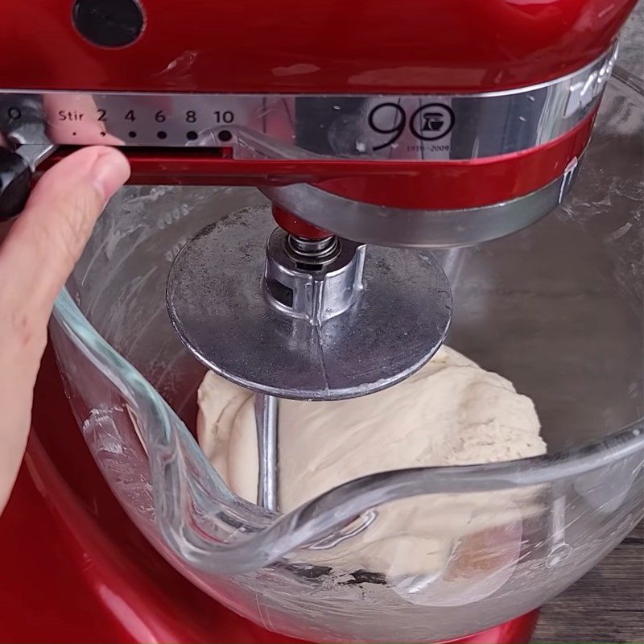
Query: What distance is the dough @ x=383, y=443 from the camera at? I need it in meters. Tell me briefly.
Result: The depth is 0.528 m.
